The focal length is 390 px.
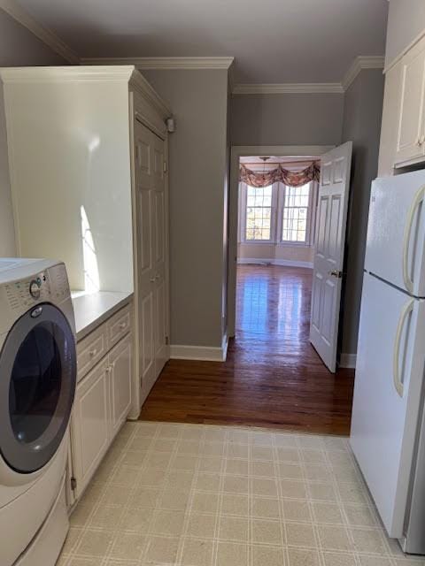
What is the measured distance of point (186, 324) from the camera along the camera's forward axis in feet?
12.5

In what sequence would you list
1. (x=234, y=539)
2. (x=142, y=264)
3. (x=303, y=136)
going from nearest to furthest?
(x=234, y=539) → (x=142, y=264) → (x=303, y=136)

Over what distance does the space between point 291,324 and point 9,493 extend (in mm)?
4250

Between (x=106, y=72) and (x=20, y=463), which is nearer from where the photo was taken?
(x=20, y=463)

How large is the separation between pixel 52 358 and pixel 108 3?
2296mm

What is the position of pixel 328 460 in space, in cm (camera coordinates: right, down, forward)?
(70, 107, 235)

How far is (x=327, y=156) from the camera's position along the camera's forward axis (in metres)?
3.88

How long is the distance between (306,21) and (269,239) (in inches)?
314

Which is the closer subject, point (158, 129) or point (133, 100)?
point (133, 100)

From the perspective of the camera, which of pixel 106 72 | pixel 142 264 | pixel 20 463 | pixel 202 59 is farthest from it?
pixel 202 59

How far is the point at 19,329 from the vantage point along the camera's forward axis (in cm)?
120

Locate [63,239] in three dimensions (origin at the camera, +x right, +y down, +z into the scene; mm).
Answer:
(-990, -291, 2576)

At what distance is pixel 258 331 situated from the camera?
4.79 meters

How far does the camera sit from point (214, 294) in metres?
3.73

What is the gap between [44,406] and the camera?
1.40 m

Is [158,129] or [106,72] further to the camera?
[158,129]

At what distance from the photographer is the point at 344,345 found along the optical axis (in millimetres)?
3750

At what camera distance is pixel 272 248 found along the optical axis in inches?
414

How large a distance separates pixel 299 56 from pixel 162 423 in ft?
10.1

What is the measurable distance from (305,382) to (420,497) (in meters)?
1.79

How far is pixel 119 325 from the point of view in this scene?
7.63 feet

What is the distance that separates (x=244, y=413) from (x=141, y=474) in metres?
0.95

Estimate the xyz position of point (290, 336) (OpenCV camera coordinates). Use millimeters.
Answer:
(929, 635, 4602)
